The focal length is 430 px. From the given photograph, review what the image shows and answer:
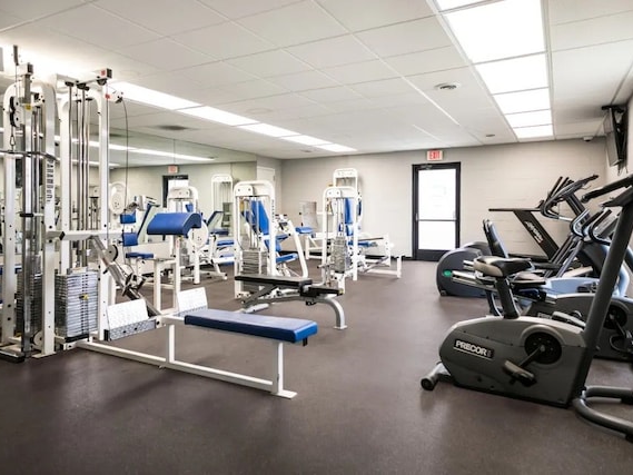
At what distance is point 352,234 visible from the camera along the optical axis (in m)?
6.94

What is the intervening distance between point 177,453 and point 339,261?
457cm

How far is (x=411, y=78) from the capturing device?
4458 millimetres

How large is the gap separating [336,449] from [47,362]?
243 cm

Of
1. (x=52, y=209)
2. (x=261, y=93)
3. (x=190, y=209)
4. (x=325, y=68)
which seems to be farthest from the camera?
(x=190, y=209)

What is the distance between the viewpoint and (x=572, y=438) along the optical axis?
2155 millimetres

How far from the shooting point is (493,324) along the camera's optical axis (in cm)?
264

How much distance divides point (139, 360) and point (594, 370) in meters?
3.32

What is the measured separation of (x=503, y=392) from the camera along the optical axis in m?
2.63

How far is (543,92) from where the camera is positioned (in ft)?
16.6

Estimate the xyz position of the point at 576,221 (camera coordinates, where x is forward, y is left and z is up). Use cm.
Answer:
(348, -209, 13)

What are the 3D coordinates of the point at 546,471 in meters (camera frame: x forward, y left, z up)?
(1.88, -1.00, -1.01)

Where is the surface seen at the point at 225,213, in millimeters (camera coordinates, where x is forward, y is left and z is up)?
(9259, 1982, 531)

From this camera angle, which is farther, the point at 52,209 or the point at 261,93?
the point at 261,93

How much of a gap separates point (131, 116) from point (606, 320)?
6.11 metres

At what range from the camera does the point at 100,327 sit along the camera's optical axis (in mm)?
3529

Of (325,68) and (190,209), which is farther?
(190,209)

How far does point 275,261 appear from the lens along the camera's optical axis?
5245mm

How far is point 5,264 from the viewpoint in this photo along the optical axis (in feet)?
11.1

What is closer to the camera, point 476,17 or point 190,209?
point 476,17

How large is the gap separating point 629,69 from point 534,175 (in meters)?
4.56

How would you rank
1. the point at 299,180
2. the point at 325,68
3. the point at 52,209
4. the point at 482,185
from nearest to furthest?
1. the point at 52,209
2. the point at 325,68
3. the point at 482,185
4. the point at 299,180

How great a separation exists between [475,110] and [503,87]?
1.06 m
